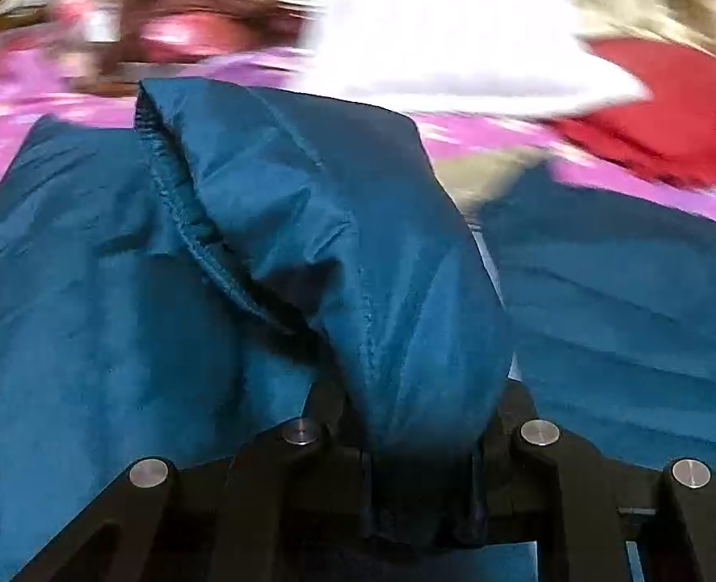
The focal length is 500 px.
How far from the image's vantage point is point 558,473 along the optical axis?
0.06m

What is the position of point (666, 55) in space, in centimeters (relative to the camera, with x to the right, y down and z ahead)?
(43.4, -32.5, 54.8)

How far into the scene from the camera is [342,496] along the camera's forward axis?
6.7 cm

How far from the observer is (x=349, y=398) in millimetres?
81

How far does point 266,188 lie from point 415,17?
0.58 meters

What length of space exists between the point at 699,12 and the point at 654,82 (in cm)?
31.7

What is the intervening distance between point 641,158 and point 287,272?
51.9cm

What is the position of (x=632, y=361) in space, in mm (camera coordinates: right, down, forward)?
(172, 50, 282)

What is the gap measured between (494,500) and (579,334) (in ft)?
0.86

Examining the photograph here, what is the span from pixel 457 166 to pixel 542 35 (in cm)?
27.7

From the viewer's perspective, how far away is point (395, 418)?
0.246ft

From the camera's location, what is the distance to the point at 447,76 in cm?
53.3

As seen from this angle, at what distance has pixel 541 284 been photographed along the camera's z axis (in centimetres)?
32.5

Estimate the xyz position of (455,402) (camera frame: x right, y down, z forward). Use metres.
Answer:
(0.015, 0.018, 0.075)

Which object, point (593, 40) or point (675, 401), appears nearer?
point (675, 401)

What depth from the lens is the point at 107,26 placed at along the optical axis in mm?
622

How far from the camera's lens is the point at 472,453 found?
0.246 ft

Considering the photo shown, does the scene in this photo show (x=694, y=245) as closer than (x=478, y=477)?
No

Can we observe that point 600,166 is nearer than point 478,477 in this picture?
No

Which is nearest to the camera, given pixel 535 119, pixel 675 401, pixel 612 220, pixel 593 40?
pixel 675 401

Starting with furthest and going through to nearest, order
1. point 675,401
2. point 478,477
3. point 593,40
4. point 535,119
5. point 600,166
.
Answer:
point 593,40 → point 535,119 → point 600,166 → point 675,401 → point 478,477

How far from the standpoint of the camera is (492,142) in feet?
1.63

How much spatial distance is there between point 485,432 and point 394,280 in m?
0.03
